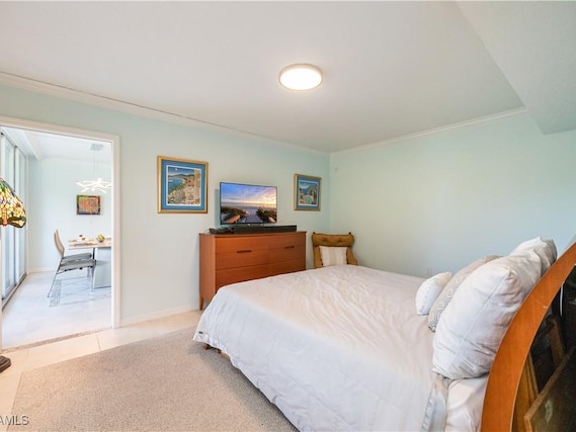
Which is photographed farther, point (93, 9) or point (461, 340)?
point (93, 9)

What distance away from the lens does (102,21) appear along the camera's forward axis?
1595 mm

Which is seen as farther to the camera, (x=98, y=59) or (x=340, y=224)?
(x=340, y=224)

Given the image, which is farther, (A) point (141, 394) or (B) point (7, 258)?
(B) point (7, 258)

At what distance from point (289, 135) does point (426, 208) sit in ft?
7.26

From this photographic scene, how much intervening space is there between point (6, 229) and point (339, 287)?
16.3ft

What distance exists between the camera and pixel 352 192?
4.64m

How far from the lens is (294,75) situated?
84.3 inches

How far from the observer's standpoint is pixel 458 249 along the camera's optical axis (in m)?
3.45

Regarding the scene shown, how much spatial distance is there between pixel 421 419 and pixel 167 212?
3.06 metres

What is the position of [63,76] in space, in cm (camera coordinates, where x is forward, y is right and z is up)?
(223, -193, 120)

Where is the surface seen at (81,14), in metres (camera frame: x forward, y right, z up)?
(1.54, -1.22, 1.19)

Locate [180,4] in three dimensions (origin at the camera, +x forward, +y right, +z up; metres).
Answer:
(1.47, -0.60, 1.19)

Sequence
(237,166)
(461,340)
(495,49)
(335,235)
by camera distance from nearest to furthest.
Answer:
(461,340)
(495,49)
(237,166)
(335,235)

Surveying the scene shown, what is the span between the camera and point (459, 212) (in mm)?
3440

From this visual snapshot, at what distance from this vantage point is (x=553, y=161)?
2.82 m

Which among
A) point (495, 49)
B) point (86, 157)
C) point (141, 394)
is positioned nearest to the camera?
point (495, 49)

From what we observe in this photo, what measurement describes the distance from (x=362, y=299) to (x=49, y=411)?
7.02 ft

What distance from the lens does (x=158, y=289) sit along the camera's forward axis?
123 inches

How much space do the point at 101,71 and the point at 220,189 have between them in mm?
1705

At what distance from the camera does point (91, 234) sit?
6075 millimetres

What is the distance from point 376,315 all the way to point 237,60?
206 centimetres

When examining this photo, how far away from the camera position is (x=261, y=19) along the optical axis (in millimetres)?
1589
